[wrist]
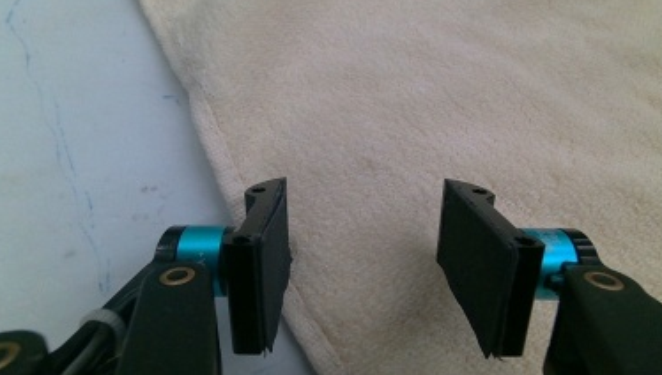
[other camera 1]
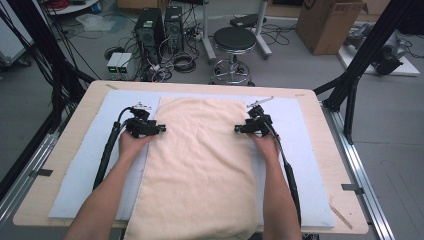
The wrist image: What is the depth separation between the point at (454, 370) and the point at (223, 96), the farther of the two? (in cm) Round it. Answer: 4 cm.
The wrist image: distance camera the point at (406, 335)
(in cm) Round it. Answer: 9 cm or so.
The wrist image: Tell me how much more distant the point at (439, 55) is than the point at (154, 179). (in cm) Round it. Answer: Around 3 cm, I think.
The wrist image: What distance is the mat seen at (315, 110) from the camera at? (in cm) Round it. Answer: Maybe 12 cm.
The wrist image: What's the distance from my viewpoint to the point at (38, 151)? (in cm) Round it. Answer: It's about 11 cm away.
